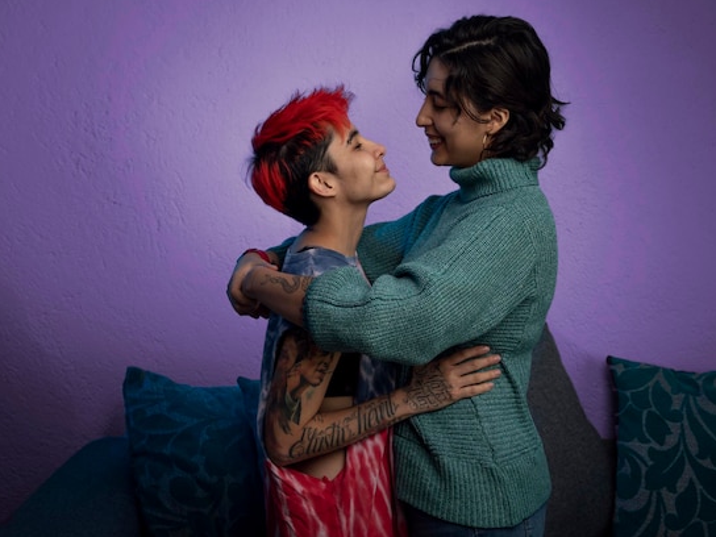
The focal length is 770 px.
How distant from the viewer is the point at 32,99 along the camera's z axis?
212 cm

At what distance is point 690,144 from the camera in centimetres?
229

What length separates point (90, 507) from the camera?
177cm

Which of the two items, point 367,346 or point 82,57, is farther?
point 82,57

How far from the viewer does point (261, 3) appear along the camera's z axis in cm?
216

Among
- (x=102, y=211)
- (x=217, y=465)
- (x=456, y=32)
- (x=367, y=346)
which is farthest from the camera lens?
(x=102, y=211)

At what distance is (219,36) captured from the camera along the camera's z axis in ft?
7.08

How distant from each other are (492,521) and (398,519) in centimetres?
18

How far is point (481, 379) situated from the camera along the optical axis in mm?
1272

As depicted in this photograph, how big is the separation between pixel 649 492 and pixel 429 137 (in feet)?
4.02

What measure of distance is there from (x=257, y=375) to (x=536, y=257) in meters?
1.29

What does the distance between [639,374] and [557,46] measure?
0.99 meters

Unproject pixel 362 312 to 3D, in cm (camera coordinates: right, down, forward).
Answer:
(1, 6, 110)

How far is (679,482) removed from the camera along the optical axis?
205 cm

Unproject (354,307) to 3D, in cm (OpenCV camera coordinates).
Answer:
(0, 6, 111)

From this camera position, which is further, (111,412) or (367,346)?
(111,412)

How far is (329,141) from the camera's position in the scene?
1396mm

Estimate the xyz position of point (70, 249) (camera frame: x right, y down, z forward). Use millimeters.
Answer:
(-804, -53, 2178)

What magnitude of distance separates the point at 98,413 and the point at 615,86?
1.81 meters

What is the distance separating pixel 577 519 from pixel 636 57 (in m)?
1.34

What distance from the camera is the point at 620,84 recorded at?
7.45ft

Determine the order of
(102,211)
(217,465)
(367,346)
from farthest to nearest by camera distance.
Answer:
1. (102,211)
2. (217,465)
3. (367,346)
